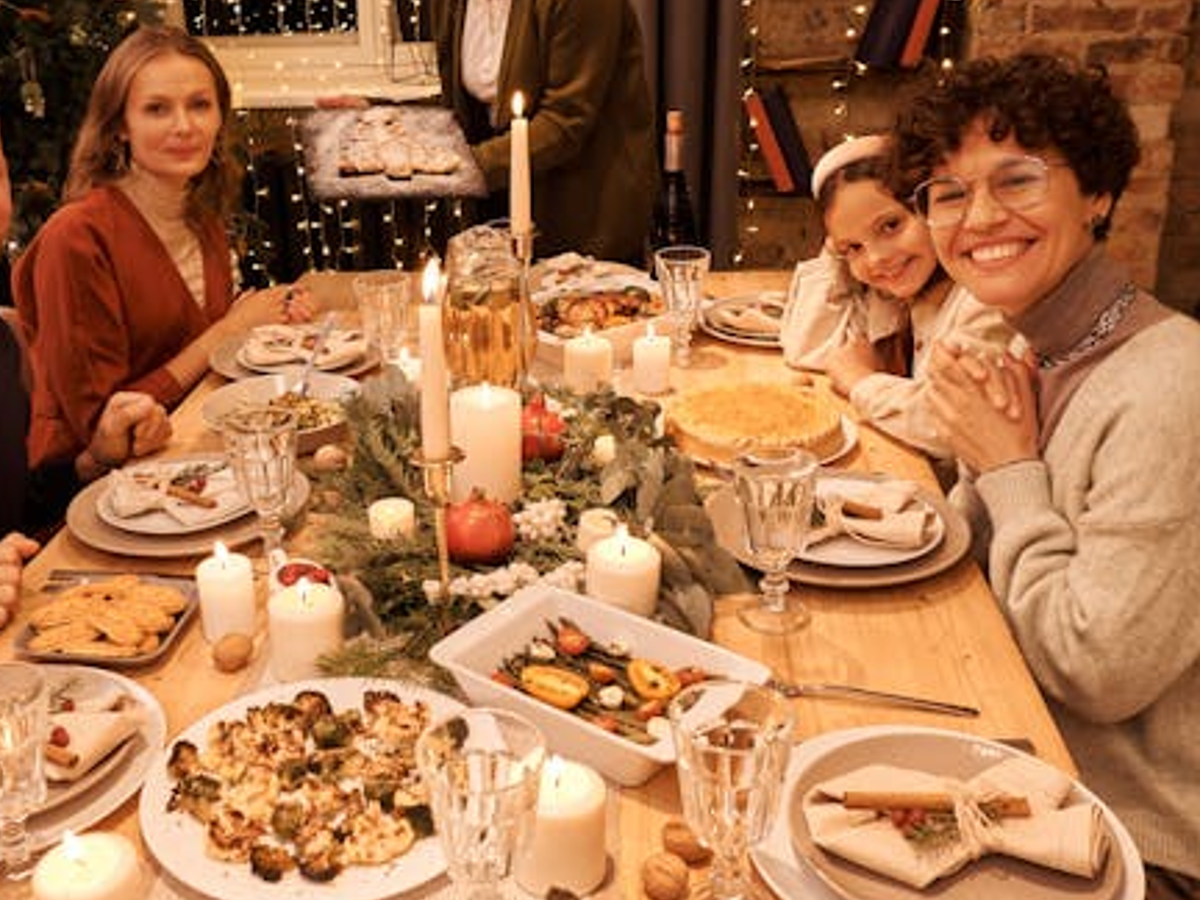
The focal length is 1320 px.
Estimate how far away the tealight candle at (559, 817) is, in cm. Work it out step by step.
Edges: (566, 758), (535, 894)
Actual span ~ 11.3 cm
Span in the image = sqrt((566 - 535)**2 + (894 - 758)**2) = 139 px
Depth = focal length * actual span / span in the image = 1320 * 11.3 / 139 = 107.3 cm
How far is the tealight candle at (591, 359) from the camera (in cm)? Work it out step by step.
Edges: (587, 331), (587, 393)
Actual span ~ 9.8 cm
Span in the image = 393 - 331 = 62 px
Depth = focal length * actual span / span in the image = 1320 * 9.8 / 62 = 208.6 cm
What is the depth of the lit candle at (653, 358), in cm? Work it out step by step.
Edges: (652, 322), (650, 396)
Actual span ~ 12.3 cm
Span in the image = sqrt((652 - 650)**2 + (396 - 322)**2) = 74 px
Depth = focal length * actual span / span in the image = 1320 * 12.3 / 74 = 219.4 cm
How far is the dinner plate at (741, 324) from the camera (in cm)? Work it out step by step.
Edges: (699, 322), (783, 321)
Actual span ~ 16.1 cm
Span in the image = sqrt((783 - 699)**2 + (322 - 321)**2) = 84 px
Depth = focal length * actual span / span in the image = 1320 * 16.1 / 84 = 253.0 cm
